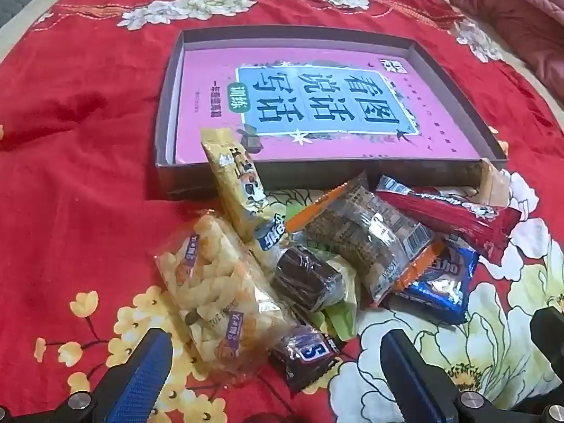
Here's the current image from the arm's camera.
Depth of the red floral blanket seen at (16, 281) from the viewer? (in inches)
It's roughly 7in from the lens.
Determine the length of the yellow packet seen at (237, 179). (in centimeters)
6cm, roughly.
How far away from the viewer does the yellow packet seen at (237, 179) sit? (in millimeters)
Depth: 185mm.
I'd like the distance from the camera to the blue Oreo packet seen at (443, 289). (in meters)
The camera is 0.19m from the blue Oreo packet seen at (443, 289).
